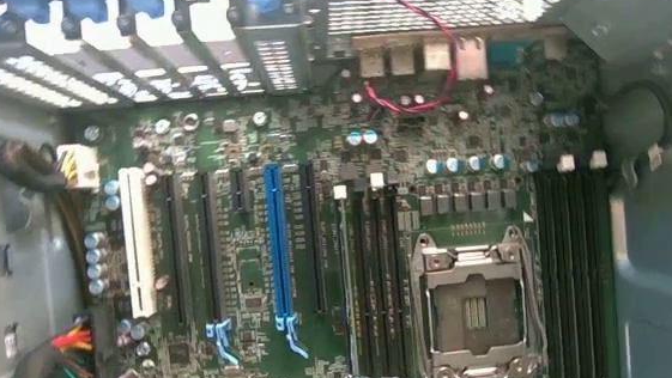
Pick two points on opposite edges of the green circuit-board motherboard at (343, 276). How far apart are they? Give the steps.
Real span ≈ 27.6 cm
Endpoints: (102, 294), (550, 262)
Span in the image = √((550 - 102)² + (294 - 262)²) = 449 px
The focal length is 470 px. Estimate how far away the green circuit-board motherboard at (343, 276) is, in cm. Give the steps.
Distance from the camera = focal length · real span / span in the image = 470 · 27.6 / 449 = 28.9 cm
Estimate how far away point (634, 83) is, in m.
0.26
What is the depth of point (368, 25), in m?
0.24
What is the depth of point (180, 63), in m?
0.22
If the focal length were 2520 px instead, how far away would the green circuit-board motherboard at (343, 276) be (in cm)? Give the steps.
Distance from the camera = focal length · real span / span in the image = 2520 · 27.6 / 449 = 154.9 cm
